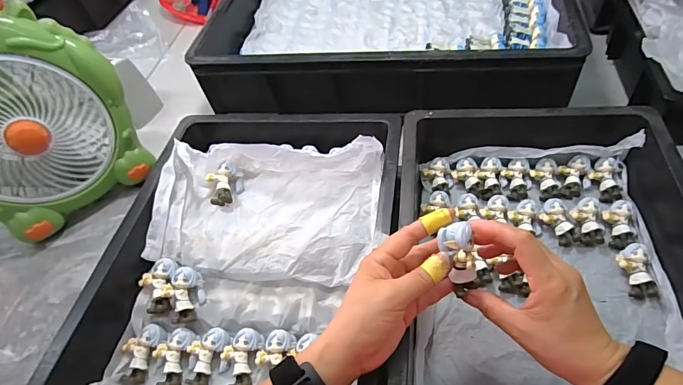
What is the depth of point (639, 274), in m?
0.425
